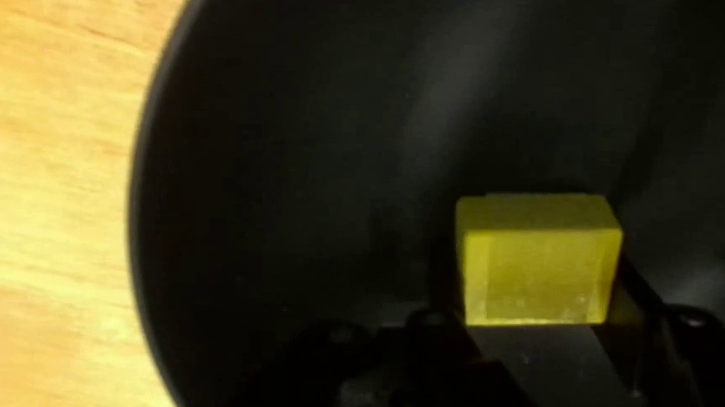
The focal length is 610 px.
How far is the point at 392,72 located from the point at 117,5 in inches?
2.63

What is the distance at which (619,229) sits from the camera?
14.1 centimetres

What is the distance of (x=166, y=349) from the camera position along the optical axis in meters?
0.127

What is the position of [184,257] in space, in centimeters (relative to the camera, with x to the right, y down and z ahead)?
(-3.6, 1.1, 13.0)

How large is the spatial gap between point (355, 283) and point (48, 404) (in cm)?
12.9

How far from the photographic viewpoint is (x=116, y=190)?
0.176 meters

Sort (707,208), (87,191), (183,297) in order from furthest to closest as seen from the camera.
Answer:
1. (87,191)
2. (707,208)
3. (183,297)

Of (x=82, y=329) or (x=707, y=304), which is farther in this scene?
(x=82, y=329)

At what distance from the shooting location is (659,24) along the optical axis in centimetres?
13.5

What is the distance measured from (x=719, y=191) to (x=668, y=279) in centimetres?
2.9

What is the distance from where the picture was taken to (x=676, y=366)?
0.337 feet

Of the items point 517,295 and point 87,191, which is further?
point 87,191

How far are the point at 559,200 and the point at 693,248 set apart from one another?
0.043 m

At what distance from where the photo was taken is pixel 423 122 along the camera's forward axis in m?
0.150

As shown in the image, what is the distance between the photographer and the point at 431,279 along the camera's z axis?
14.8 centimetres

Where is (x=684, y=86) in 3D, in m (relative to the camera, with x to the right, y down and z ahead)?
(0.077, -0.028, 0.142)

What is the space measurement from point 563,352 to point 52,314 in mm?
158

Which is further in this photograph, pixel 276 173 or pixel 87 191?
pixel 87 191

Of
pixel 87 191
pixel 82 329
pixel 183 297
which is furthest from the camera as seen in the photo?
pixel 82 329

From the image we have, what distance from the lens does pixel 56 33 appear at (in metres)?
0.158

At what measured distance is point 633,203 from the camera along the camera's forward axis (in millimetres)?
157

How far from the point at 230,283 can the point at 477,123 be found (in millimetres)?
70

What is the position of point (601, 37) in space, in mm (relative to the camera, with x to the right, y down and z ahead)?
(55, -38, 139)
